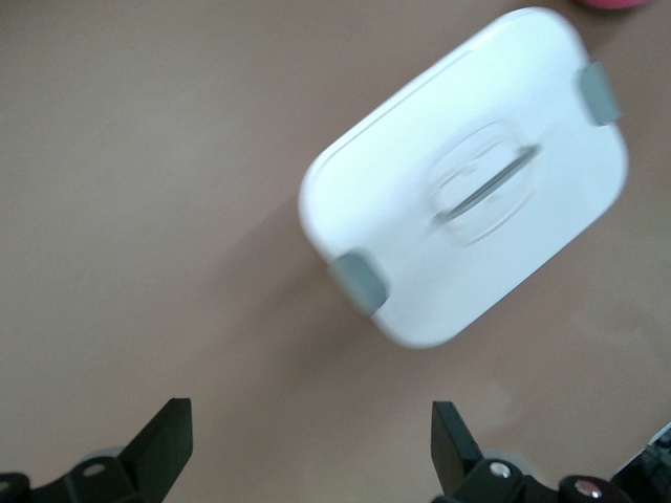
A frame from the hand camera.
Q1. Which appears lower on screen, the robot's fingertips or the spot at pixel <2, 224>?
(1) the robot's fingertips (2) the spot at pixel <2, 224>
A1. 1

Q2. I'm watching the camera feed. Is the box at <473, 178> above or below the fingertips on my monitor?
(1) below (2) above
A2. 2

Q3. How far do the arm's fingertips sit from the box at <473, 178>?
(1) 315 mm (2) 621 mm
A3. 1

